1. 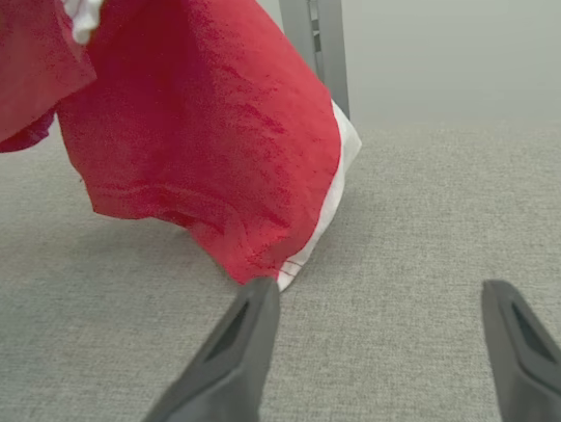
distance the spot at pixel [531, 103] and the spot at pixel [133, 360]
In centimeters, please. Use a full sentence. The spot at pixel [133, 360] lies at a distance from the spot at pixel [531, 103] of about 62cm.
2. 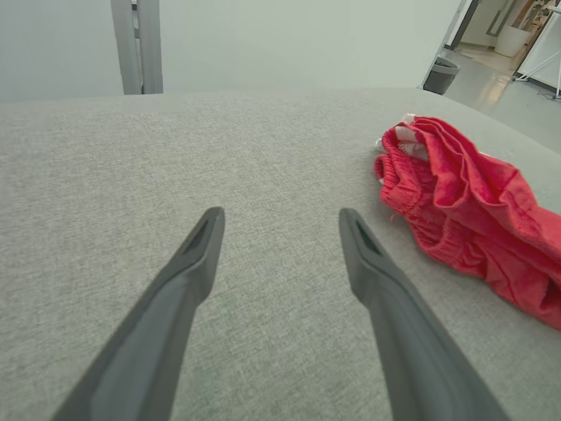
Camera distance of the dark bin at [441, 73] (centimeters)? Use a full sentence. The depth at the dark bin at [441, 73] is 110cm.
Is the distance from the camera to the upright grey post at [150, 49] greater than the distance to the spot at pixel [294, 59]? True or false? False.
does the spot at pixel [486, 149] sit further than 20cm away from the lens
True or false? True.
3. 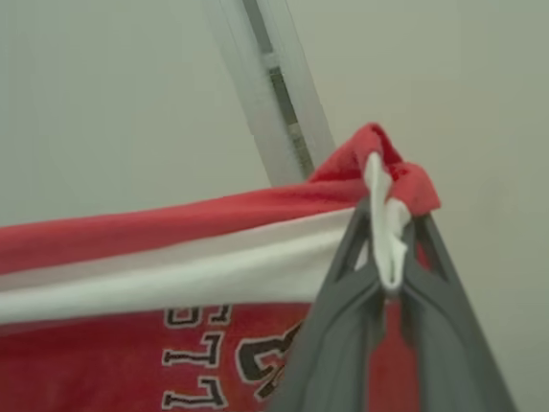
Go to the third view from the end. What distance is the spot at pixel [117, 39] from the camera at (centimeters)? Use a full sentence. The depth at the spot at pixel [117, 39] is 23cm.
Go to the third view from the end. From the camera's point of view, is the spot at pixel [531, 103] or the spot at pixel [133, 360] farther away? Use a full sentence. Between the spot at pixel [133, 360] and the spot at pixel [531, 103], the object deeper in the scene is the spot at pixel [531, 103].
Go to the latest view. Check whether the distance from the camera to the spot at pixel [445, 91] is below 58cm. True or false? True.
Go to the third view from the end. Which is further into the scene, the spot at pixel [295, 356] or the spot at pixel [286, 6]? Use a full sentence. Of the pair the spot at pixel [295, 356] and the spot at pixel [286, 6], the one farther out is the spot at pixel [286, 6].
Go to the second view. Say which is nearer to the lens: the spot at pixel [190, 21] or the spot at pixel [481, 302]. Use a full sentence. The spot at pixel [190, 21] and the spot at pixel [481, 302] differ in depth, and the closer of them is the spot at pixel [481, 302].
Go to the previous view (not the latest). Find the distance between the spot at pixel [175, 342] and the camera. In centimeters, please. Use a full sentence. The spot at pixel [175, 342] appears at a camera distance of 7cm.
